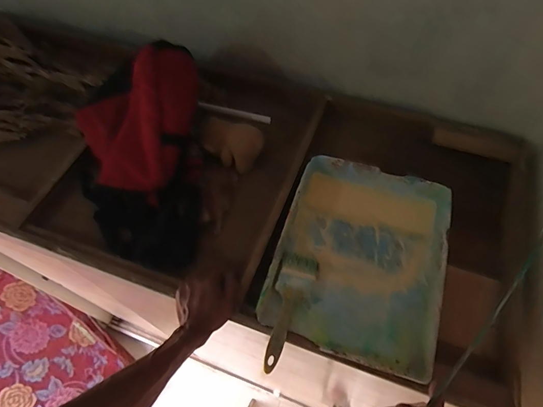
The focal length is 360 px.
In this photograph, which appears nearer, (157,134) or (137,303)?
(157,134)

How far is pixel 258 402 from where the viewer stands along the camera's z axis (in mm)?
2202

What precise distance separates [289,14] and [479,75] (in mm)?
401

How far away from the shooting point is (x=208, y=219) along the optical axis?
0.717m

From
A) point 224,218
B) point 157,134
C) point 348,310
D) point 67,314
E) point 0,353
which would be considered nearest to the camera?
point 348,310

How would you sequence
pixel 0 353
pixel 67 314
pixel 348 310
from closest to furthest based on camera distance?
1. pixel 348 310
2. pixel 0 353
3. pixel 67 314

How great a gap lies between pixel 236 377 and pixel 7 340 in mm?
1329

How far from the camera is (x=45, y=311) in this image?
87.85 inches

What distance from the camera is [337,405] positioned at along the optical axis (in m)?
1.364

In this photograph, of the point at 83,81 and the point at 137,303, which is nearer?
the point at 83,81

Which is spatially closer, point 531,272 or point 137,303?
point 531,272

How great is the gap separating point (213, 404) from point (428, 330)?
205.1 cm

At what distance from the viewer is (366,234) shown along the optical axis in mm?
684

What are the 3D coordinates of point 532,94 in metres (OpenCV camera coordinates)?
(0.490, -0.204, 0.660)

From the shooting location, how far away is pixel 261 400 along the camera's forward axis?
2.208 meters

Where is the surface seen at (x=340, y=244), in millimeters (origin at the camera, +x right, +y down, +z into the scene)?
(128, 77, 665)

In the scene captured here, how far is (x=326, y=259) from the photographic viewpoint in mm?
640

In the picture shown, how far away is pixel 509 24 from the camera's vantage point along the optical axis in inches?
23.81

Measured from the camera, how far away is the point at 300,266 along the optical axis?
2.003ft

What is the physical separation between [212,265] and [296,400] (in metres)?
1.881

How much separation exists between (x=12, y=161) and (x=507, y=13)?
1.040 metres

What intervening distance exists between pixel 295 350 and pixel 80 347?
1.391 meters

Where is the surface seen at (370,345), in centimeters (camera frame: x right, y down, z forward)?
(14.8, 21.2, 53.2)
